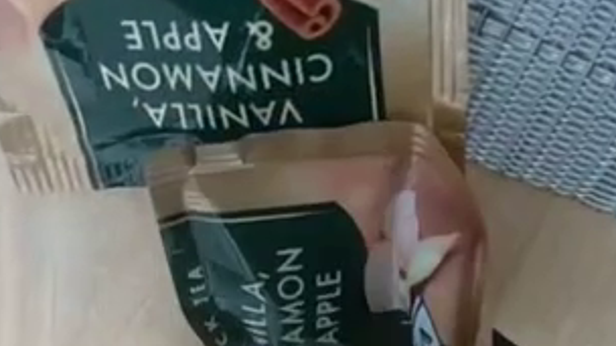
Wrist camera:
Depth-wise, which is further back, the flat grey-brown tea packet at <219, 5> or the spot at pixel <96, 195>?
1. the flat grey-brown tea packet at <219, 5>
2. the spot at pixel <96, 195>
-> 2
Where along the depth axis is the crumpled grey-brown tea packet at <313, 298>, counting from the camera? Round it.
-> 4 inches.
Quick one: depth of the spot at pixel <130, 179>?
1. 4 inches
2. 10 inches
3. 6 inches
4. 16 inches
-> 1
